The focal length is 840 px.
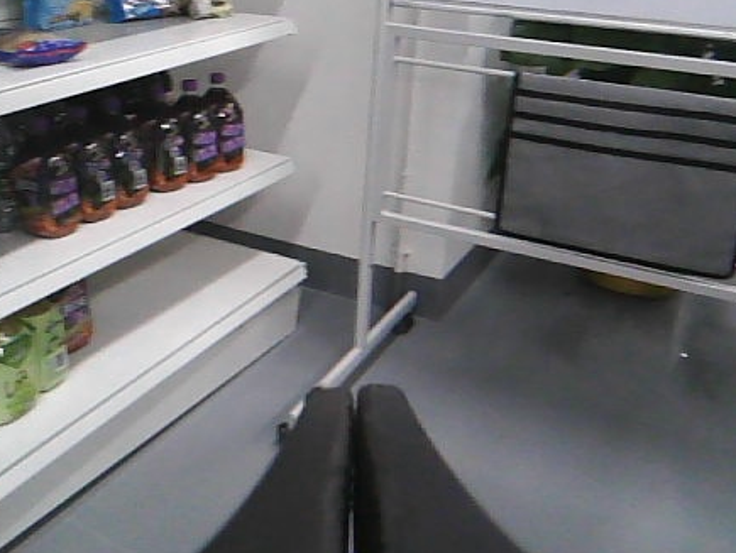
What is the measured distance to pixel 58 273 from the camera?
4.341 feet

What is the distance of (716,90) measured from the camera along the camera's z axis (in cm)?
148.1

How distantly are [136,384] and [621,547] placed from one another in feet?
2.898

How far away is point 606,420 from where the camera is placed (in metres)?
1.766

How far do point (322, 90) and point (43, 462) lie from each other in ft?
3.569

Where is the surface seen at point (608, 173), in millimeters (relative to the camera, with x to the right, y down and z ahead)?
(400, -173, 1403)

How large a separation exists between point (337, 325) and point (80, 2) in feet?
3.120

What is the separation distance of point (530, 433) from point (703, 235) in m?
0.550

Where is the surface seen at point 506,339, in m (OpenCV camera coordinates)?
(0.337, 0.153, 2.058)

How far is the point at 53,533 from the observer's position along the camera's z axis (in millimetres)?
1403

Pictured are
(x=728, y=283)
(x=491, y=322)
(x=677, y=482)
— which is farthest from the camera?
(x=491, y=322)

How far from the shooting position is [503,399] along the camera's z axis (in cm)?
181.7

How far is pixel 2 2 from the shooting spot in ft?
4.976

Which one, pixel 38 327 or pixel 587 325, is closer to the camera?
pixel 38 327

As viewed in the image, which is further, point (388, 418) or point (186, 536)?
point (186, 536)

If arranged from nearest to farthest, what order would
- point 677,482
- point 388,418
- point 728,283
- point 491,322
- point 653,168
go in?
point 388,418
point 653,168
point 728,283
point 677,482
point 491,322

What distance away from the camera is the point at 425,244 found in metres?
2.052

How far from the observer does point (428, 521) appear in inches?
3.26

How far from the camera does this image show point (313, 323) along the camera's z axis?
208.3 centimetres

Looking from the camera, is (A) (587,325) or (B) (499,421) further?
(A) (587,325)

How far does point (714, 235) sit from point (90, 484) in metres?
1.150

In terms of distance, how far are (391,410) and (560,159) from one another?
138.0 centimetres

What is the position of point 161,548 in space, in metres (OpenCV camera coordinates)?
(-0.337, 0.444, 1.387)
